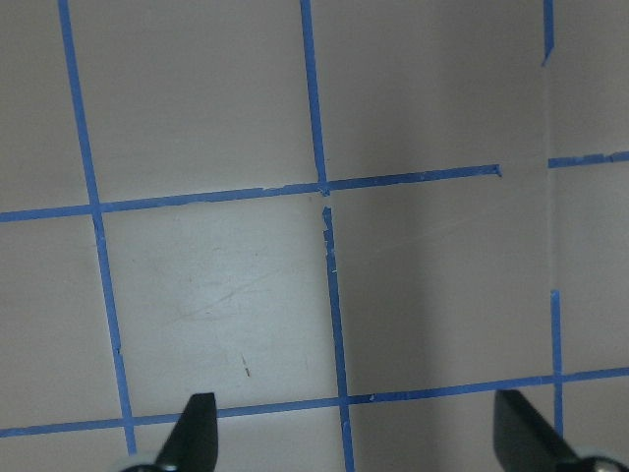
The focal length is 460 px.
Q: What's the z-distance of the surface at (609, 434) from the camera?
A: 33 cm
B: 13 cm
C: 21 cm
D: 52 cm
A: D: 52 cm
Q: what is distance between the surface at (609, 434) and the surface at (506, 435)
A: 23 cm
B: 50 cm
C: 5 cm
D: 11 cm
A: B: 50 cm
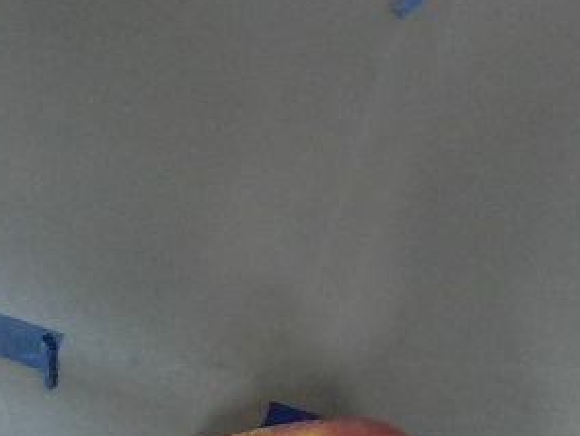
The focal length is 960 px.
Q: What's the z-distance of the surface at (142, 23) from the camera?
A: 37 cm
B: 22 cm
A: B: 22 cm
Q: what is distance between the surface at (297, 358) and the surface at (576, 295)
A: 10 cm
B: 5 cm
C: 7 cm
A: C: 7 cm
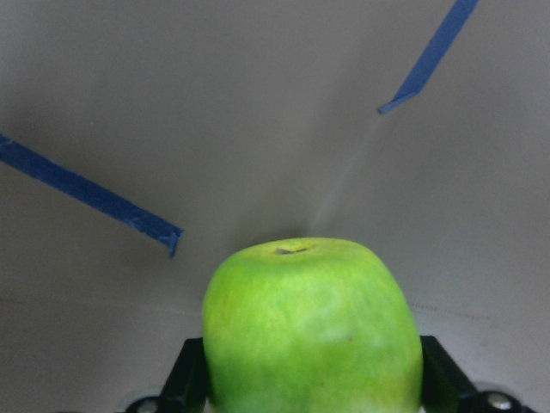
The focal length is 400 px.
Q: What's the z-distance of the surface at (502, 104) from the camera?
A: 10 cm
B: 20 cm
C: 5 cm
A: B: 20 cm
Q: what is distance between the surface at (535, 233) and the surface at (304, 147)
A: 14 cm
B: 9 cm
A: A: 14 cm
